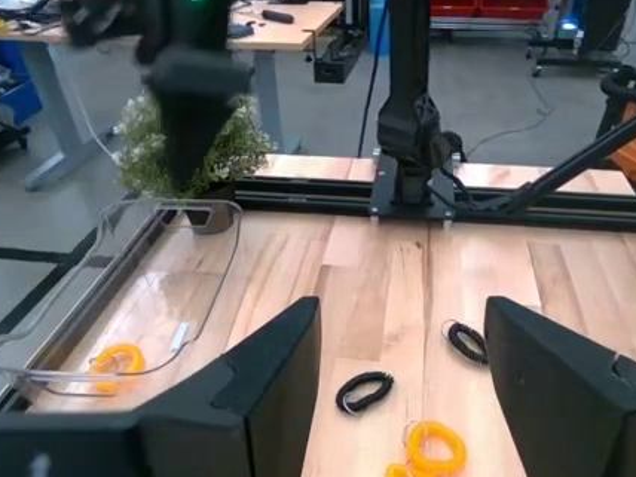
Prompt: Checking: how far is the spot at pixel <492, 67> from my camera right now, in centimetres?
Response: Roughly 366 cm.

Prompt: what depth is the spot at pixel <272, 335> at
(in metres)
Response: Roughly 0.08 m.

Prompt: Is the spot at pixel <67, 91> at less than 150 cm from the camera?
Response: No.

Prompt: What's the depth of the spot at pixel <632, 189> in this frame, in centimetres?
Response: Roughly 74 cm.

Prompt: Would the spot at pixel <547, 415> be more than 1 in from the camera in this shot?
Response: Yes.

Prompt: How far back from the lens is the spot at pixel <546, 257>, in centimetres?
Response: Roughly 62 cm.

